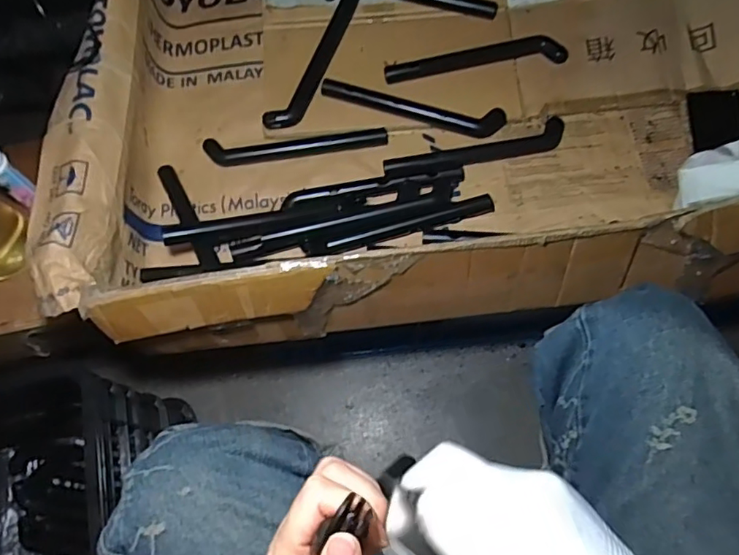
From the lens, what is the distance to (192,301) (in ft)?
1.850

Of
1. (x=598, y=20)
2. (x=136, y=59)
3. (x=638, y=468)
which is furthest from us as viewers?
(x=598, y=20)

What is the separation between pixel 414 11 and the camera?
0.793 metres

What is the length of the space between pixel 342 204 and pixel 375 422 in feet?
1.147

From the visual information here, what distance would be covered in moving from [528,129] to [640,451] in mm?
450

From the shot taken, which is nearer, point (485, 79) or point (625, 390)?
point (625, 390)

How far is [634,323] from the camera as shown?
18.13 inches

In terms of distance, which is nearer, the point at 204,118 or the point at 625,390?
the point at 625,390

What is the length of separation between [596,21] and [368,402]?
630mm

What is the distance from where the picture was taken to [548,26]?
770 millimetres

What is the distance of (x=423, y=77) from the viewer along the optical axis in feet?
2.518

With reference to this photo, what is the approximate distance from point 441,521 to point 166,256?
1.847ft

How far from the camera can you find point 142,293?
1.805 feet

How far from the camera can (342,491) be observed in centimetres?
27.6

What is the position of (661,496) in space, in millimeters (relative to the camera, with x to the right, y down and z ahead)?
(222, 167, 427)

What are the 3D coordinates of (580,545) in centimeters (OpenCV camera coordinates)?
(8.7, 11.0, 23.0)

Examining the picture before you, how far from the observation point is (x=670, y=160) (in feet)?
2.337

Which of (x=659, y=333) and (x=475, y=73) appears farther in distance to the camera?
(x=475, y=73)

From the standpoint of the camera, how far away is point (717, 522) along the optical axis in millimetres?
411

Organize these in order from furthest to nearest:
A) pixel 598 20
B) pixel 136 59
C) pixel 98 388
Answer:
pixel 598 20 > pixel 136 59 > pixel 98 388

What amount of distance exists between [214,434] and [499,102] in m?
0.557

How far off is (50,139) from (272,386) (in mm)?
464

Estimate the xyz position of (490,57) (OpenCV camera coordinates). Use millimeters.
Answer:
(166, -302, 771)
